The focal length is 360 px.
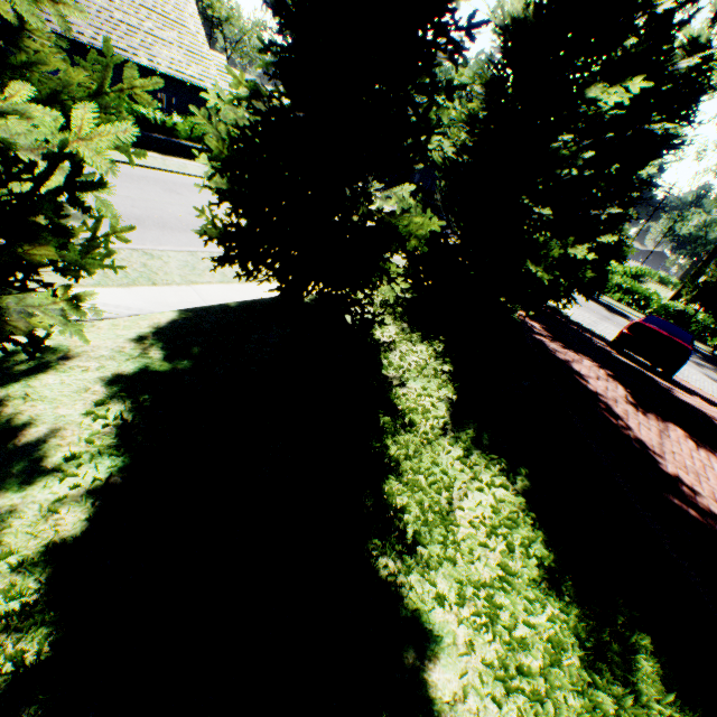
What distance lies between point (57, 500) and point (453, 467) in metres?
3.89

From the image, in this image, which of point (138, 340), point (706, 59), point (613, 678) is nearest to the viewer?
point (613, 678)

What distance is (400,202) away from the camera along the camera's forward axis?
7.14 meters

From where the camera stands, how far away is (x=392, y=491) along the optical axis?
3.84 meters

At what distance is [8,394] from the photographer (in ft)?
12.2

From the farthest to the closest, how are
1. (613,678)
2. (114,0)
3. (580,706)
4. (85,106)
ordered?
(114,0)
(613,678)
(580,706)
(85,106)

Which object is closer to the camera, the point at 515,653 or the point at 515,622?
the point at 515,653

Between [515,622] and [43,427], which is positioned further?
[43,427]

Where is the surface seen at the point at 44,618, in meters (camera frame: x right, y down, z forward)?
(-2.01, 1.67, 2.30)

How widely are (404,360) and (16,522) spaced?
5242 millimetres

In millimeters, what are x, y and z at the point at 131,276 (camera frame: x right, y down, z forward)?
(-5003, -1816, 7906)

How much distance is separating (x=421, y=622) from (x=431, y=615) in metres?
0.12

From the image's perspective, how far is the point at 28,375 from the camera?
396 cm

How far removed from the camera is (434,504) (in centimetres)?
388

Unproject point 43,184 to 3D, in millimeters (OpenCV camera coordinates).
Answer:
(-2074, -1146, 2357)

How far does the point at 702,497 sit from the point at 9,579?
7.79 m

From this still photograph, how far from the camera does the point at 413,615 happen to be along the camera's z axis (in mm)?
2900

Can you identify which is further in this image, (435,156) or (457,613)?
(435,156)

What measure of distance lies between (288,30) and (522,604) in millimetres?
6986

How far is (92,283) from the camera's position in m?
7.18

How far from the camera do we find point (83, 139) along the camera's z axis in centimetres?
241

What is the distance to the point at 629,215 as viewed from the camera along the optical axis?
16.8 meters

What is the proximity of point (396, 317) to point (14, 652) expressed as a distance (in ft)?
23.0
